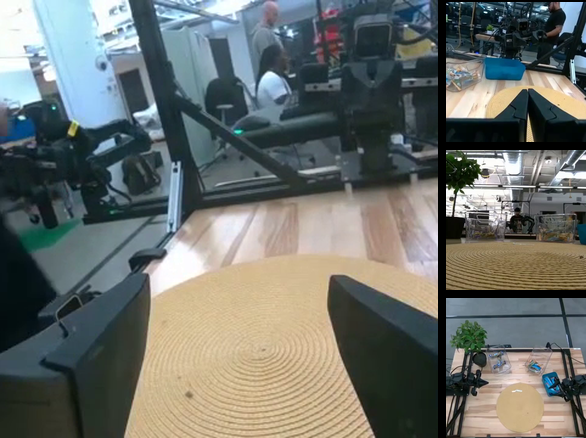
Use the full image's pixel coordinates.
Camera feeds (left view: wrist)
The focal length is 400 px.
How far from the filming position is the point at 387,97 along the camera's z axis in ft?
1.680

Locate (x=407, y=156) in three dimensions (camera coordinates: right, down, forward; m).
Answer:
(0.331, -0.111, 0.709)

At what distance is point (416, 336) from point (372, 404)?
0.078 feet

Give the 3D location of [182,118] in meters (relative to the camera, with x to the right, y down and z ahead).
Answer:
(-0.073, -0.195, 0.769)

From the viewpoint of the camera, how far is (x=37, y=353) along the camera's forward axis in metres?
0.062

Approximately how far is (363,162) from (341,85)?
209 mm

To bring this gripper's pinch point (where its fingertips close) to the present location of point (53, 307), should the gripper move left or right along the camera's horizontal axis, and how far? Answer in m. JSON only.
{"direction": "left", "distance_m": 0.192}

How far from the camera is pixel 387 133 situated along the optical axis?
686 mm

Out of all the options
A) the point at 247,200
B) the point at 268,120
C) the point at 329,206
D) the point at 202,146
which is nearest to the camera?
the point at 329,206

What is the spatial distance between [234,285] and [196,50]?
4.572 metres

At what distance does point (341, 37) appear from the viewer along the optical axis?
0.613 metres

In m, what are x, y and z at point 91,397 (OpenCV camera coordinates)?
(-0.021, 0.030, 0.064)

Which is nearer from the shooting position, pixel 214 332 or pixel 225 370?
pixel 225 370

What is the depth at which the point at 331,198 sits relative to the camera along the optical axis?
711 mm

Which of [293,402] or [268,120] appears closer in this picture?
[293,402]

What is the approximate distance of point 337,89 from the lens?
0.552m

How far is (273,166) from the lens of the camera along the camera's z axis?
76.6cm

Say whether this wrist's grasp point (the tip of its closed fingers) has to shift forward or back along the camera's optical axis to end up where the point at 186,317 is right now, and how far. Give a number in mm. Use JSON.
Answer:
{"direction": "forward", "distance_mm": 340}

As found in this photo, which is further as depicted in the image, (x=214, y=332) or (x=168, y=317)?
(x=168, y=317)

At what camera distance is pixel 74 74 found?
3.206m

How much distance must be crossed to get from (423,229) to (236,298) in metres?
0.266

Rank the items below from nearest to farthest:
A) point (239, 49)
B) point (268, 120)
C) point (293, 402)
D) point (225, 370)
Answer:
point (293, 402) → point (225, 370) → point (268, 120) → point (239, 49)

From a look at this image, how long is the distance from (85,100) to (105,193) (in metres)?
2.701

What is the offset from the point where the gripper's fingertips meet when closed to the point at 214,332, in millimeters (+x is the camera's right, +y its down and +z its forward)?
(-11, 99, 301)

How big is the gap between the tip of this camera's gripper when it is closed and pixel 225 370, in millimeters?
270

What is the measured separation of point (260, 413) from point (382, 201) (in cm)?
45.0

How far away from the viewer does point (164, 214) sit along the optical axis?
863mm
